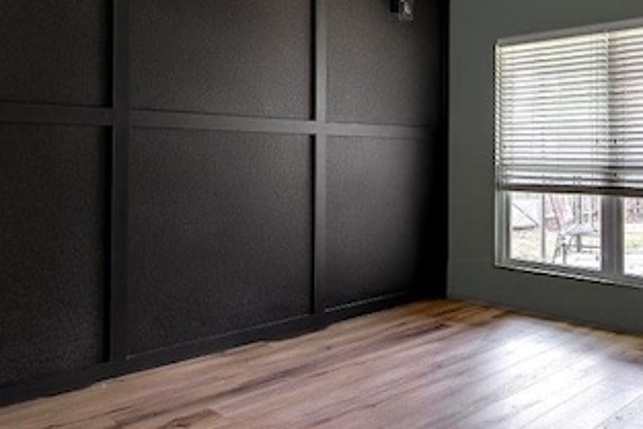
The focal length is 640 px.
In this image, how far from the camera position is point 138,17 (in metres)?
3.52

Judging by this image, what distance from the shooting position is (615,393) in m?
2.96

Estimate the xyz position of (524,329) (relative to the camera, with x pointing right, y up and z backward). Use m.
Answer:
(1.35, -0.76, -4.13)

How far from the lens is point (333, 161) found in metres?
4.40

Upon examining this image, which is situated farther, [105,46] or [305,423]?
[105,46]

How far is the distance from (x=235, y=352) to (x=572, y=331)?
211 cm

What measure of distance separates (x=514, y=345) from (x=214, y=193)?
1.99m

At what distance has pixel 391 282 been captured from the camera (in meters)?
4.80

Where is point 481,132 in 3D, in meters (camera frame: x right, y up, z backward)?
(1.25, 0.64, -4.81)

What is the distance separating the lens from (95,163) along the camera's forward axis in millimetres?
3470

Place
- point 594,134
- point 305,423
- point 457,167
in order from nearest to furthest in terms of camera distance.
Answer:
point 305,423
point 594,134
point 457,167

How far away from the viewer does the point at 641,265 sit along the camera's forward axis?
3.94 metres

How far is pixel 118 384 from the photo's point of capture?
3.52 meters

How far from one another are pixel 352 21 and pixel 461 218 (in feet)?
5.74

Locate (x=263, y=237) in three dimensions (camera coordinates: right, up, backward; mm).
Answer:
(-328, -130, -4092)

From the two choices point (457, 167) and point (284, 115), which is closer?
point (284, 115)

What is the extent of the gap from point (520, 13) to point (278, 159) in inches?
81.4

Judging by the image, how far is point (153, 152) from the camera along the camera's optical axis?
364 cm

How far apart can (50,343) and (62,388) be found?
0.24 meters

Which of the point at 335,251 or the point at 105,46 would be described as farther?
the point at 335,251

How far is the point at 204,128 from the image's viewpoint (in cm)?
379

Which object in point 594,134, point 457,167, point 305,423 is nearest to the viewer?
point 305,423

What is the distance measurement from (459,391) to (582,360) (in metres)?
0.84
